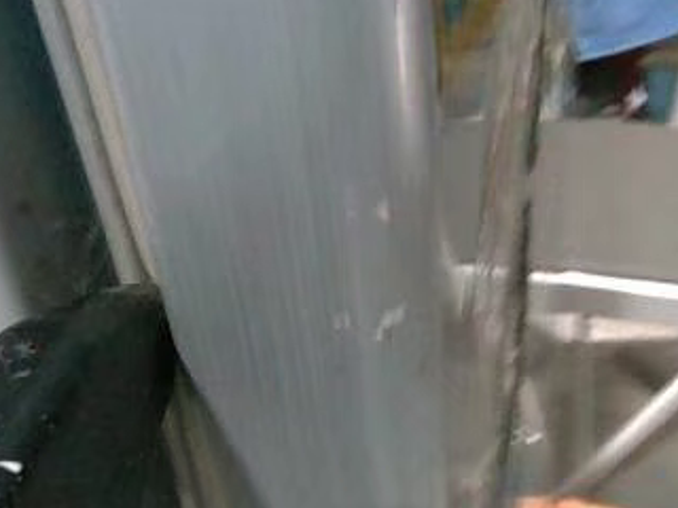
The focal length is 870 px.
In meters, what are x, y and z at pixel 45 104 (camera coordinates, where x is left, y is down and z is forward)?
(0.030, -0.015, 0.092)

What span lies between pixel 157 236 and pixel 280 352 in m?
0.02

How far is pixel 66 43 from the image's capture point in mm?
82

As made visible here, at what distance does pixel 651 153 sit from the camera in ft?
3.05

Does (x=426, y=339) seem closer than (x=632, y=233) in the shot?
Yes

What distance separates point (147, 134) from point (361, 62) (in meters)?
0.02

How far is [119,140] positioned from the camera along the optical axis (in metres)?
0.08

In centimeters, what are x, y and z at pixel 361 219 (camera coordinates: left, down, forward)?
(-0.2, -0.3, 8.2)

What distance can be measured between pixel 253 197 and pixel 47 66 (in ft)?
0.09

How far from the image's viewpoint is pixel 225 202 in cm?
8.3

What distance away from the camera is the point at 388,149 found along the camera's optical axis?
0.08 metres

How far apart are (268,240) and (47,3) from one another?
0.095 feet

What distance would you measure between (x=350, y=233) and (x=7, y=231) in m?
0.04

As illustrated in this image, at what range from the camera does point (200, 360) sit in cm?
9.3

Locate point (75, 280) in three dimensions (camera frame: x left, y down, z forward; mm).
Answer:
(30, 3, 102)

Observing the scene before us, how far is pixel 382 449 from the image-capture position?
0.10 m

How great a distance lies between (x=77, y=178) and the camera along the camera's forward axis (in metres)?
0.10

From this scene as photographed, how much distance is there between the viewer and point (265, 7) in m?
0.07

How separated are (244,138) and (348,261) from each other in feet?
0.05
